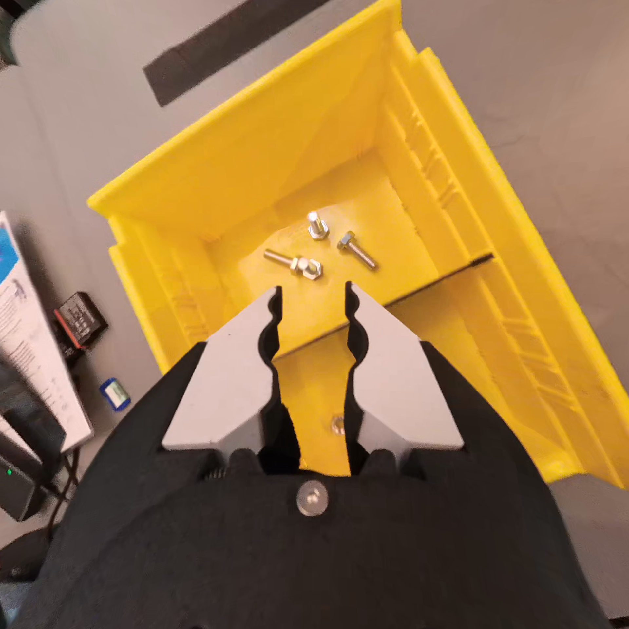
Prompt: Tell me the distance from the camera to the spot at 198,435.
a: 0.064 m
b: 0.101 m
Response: a: 0.064 m

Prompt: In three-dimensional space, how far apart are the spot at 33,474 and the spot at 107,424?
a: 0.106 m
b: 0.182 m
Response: a: 0.106 m

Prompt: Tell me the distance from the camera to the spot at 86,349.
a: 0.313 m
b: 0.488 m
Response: a: 0.313 m

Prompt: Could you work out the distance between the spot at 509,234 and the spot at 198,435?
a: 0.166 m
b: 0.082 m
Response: a: 0.166 m

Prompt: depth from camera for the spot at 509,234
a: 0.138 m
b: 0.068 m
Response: a: 0.138 m

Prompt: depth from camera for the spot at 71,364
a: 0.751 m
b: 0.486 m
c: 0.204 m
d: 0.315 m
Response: d: 0.315 m

